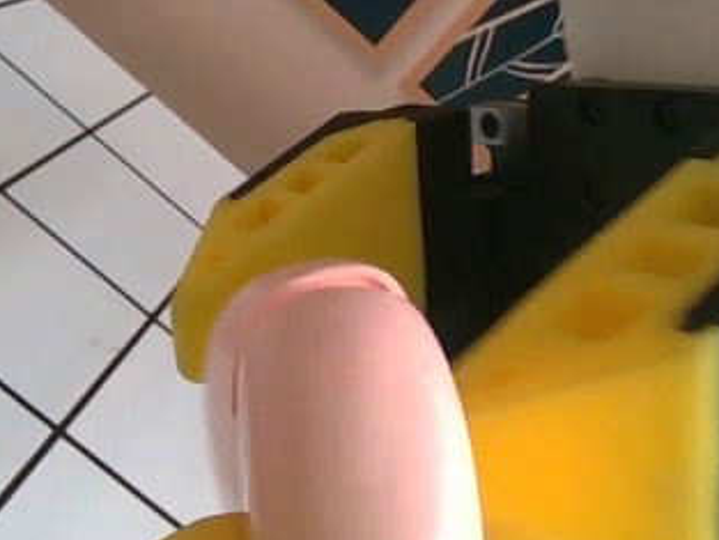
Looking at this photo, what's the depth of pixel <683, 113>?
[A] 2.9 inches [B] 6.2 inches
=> [B] 6.2 inches
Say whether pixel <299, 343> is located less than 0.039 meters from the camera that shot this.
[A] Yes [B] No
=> [B] No
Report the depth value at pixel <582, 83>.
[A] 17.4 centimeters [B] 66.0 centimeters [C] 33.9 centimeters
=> [A] 17.4 centimeters
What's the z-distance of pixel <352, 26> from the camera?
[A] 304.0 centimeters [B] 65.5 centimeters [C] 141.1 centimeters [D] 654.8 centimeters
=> [B] 65.5 centimeters
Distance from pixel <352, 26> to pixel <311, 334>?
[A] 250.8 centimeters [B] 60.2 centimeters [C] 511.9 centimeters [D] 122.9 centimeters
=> [B] 60.2 centimeters
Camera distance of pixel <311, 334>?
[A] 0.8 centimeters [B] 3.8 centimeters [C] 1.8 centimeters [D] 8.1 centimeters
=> [D] 8.1 centimeters
